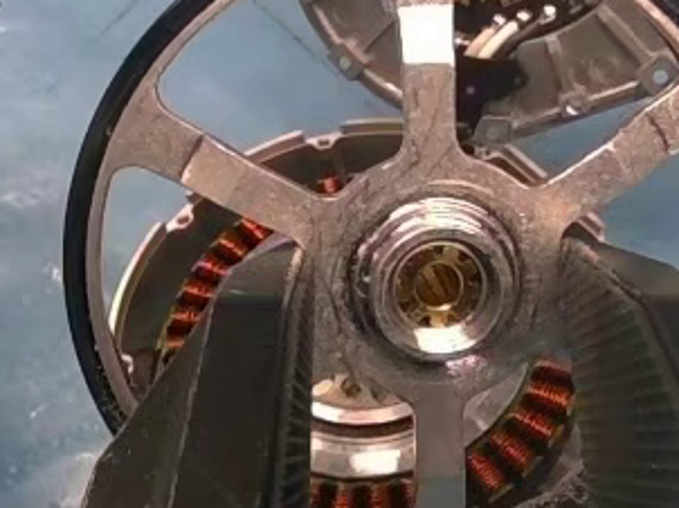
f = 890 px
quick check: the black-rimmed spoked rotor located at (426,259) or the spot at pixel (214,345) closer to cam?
The spot at pixel (214,345).
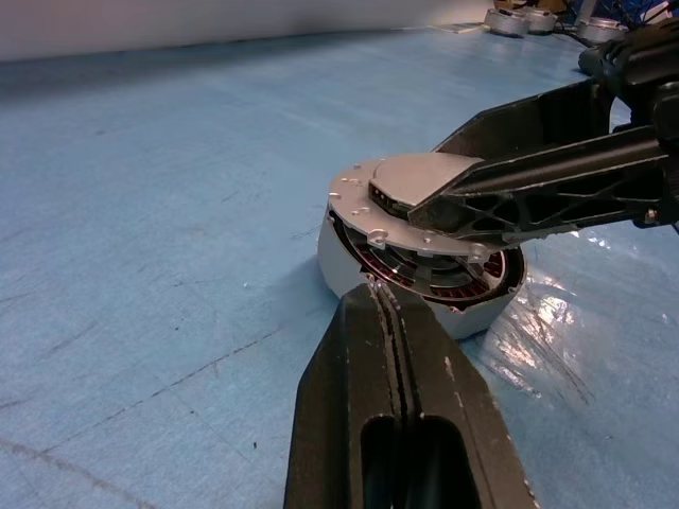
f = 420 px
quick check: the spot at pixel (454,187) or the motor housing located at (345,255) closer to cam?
The spot at pixel (454,187).
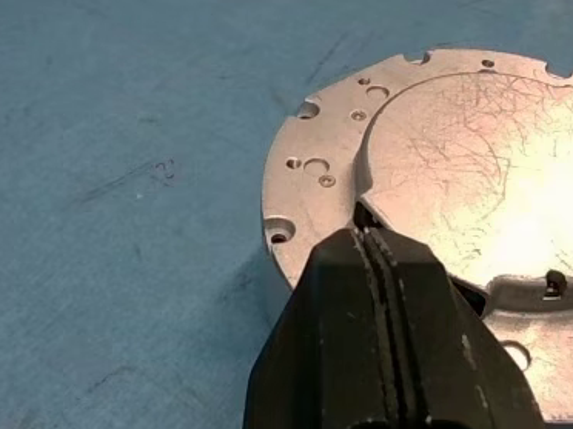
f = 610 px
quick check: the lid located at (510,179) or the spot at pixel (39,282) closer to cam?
The lid located at (510,179).
